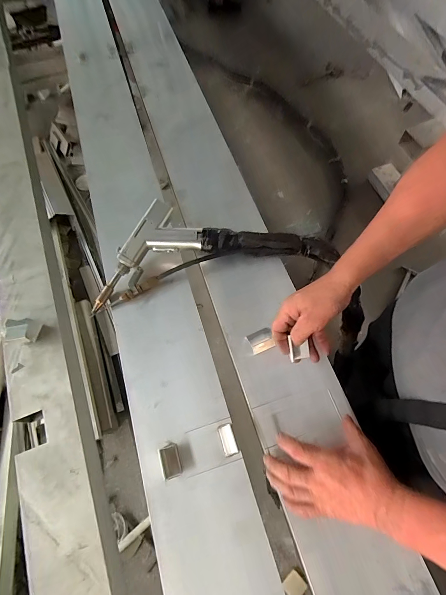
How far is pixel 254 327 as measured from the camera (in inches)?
23.75

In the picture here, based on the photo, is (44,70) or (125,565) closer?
(125,565)

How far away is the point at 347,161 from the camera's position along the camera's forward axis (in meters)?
1.819

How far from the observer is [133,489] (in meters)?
1.101

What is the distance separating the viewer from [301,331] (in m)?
0.421

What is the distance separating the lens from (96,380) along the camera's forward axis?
1224 millimetres

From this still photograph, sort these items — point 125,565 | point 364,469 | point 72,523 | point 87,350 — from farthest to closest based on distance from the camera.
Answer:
1. point 87,350
2. point 125,565
3. point 72,523
4. point 364,469

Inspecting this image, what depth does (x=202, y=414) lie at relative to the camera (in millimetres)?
477

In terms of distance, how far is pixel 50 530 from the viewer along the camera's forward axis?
1.621ft

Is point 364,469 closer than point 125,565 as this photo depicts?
Yes

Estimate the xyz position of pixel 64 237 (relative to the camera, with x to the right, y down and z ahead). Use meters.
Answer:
(-0.760, -0.287, 1.482)

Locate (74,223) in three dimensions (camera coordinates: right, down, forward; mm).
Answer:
(-726, -357, 1510)

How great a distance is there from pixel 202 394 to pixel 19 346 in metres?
0.414

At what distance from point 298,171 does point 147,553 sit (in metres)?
1.885

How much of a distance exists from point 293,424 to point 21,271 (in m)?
0.686

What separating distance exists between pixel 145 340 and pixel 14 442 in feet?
2.955

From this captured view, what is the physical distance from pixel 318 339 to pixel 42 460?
52.7 centimetres

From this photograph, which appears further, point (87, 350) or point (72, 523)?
point (87, 350)

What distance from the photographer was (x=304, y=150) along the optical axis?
5.831 ft

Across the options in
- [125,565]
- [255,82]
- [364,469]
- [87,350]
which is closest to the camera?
[364,469]

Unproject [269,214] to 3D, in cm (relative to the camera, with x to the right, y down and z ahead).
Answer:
(26.4, -46.1, 170.8)

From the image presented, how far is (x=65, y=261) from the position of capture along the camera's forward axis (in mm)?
1471

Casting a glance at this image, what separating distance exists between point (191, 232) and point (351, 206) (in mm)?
1202
